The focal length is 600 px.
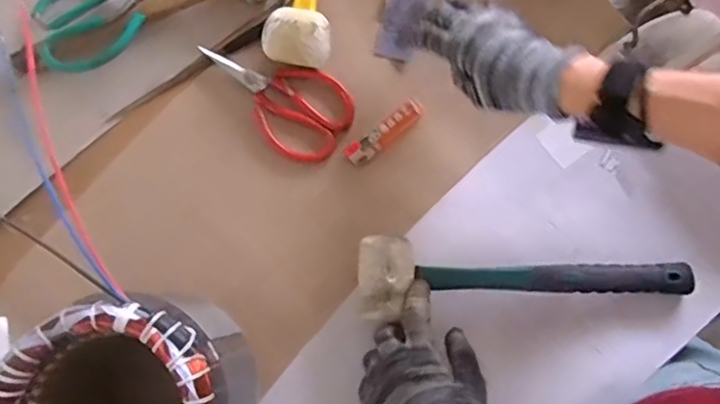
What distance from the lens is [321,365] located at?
20.86 inches

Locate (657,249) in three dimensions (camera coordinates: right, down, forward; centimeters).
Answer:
(27.5, 4.3, 54.8)

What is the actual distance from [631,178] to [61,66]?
53.6cm

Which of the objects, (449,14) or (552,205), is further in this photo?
(552,205)

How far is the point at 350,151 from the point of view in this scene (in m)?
0.553

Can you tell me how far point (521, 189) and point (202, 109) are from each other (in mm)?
314

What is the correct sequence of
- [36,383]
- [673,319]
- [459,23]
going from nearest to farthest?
[36,383]
[459,23]
[673,319]

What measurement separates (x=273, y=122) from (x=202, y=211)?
0.344 ft

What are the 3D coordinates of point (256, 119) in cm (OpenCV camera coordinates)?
(-9.8, -7.9, 56.3)

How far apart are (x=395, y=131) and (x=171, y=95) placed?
0.709ft

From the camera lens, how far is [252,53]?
1.881 feet

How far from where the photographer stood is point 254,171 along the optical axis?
21.90 inches

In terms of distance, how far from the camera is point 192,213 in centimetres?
54.1

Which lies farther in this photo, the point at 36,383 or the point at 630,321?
the point at 630,321

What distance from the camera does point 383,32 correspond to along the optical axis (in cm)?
57.0

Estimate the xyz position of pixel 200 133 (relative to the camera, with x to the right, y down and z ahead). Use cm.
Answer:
(-15.0, -6.5, 56.1)

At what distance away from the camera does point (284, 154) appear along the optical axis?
1.827 feet

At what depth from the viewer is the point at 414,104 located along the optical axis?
561 mm

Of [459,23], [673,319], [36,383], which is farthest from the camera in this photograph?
[673,319]

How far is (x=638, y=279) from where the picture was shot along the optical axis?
51.5 cm

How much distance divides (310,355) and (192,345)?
155 millimetres

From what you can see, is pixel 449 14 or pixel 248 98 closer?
pixel 449 14

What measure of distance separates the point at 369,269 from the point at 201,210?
0.535 ft
